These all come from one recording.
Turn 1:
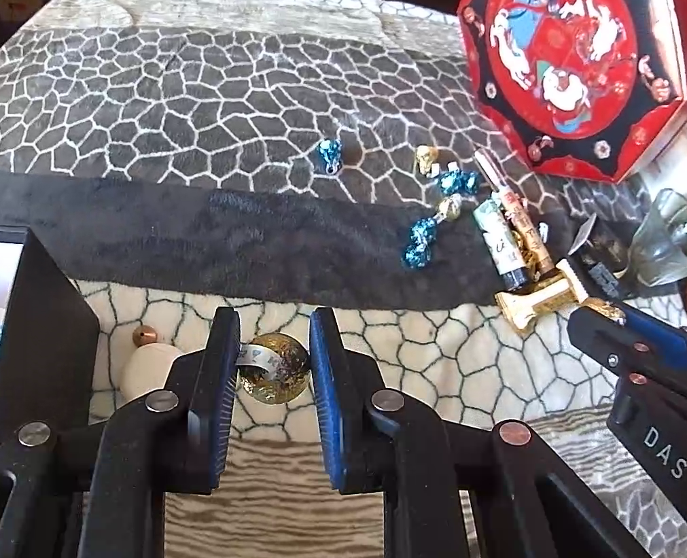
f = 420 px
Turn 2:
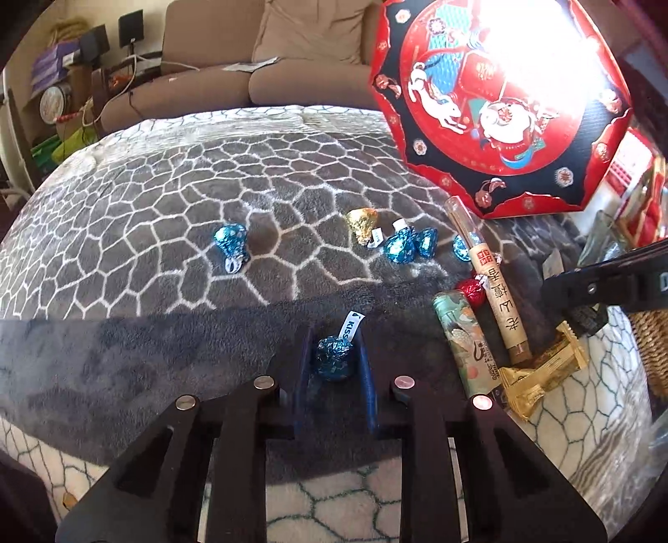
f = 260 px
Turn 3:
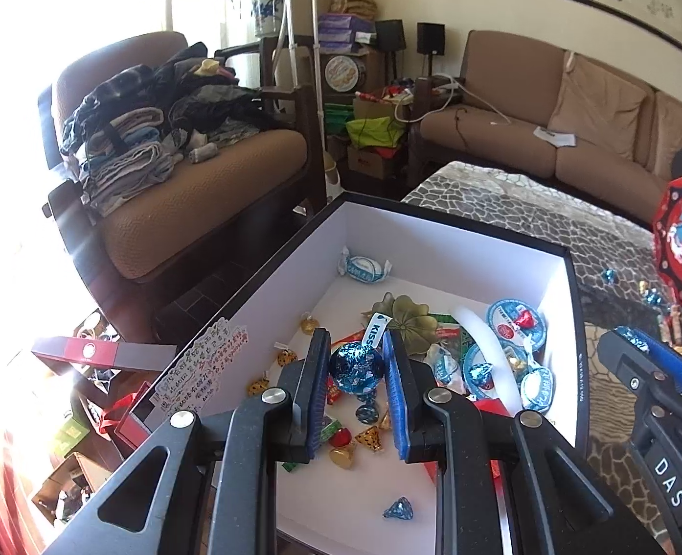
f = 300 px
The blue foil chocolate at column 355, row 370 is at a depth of 4.1 inches.
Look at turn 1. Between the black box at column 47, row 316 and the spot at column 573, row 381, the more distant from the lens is the spot at column 573, row 381.
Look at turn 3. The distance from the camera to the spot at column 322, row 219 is 13.0 inches.
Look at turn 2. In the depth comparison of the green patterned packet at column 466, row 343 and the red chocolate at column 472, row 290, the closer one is the green patterned packet.
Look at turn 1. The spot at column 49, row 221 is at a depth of 10.6 inches.
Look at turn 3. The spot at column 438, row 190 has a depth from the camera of 23.9 inches.
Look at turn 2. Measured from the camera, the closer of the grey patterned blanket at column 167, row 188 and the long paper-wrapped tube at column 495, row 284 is the long paper-wrapped tube.
